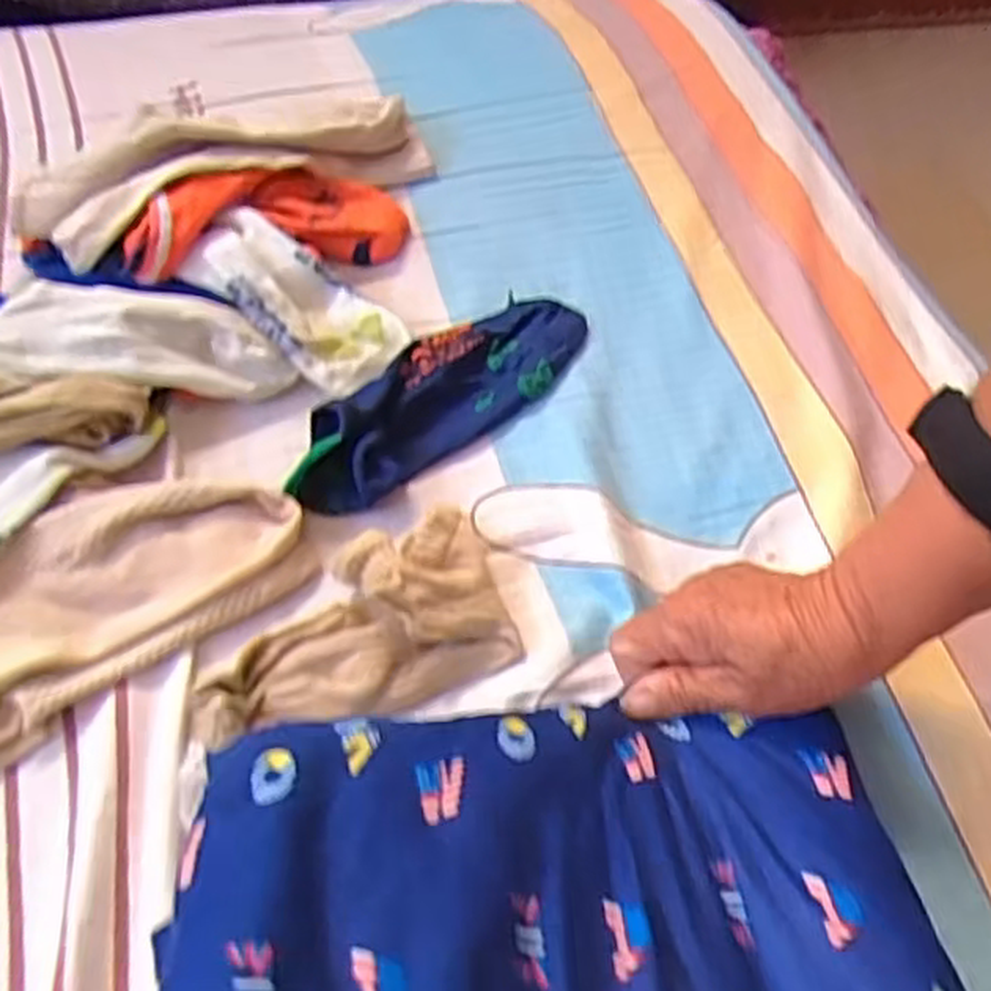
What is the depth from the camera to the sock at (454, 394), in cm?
48.3
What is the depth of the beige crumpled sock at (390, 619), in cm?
39.9
